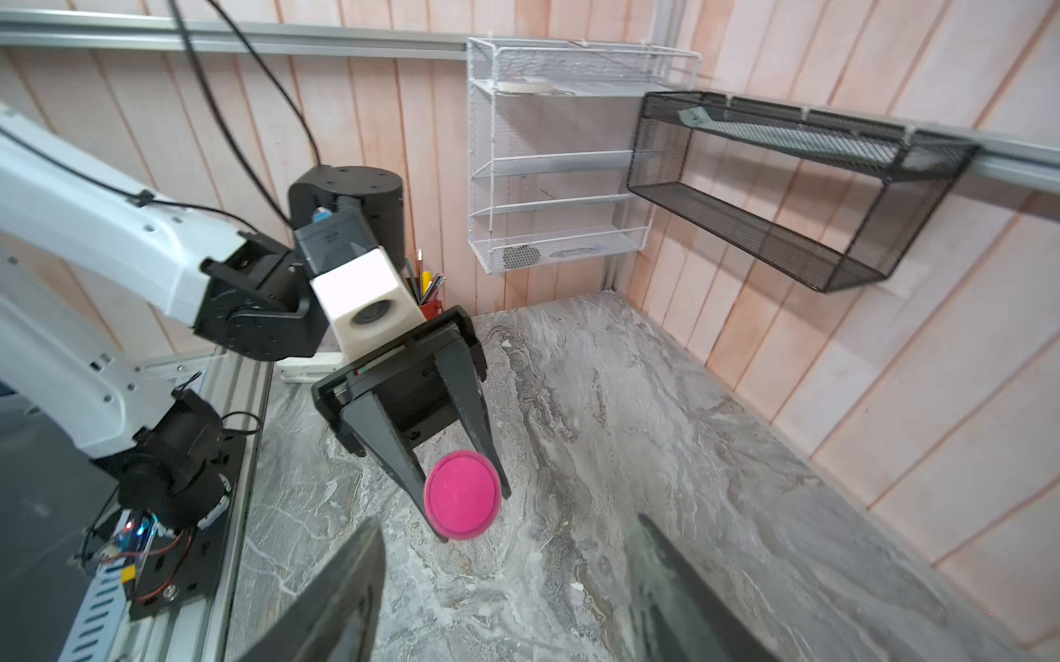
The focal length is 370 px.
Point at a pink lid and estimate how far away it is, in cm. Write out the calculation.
Location: (461, 490)
Edges: (425, 498), (500, 491)
Apparent span = √((500 − 425)² + (498 − 491)²) = 75 px
Physical span ≈ 3.2 cm
Distance from the camera = focal length × physical span ÷ apparent span = 370 × 3.2 ÷ 75 = 15.8 cm
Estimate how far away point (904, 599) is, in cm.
38.8
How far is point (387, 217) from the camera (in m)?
0.243
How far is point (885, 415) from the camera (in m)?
0.465
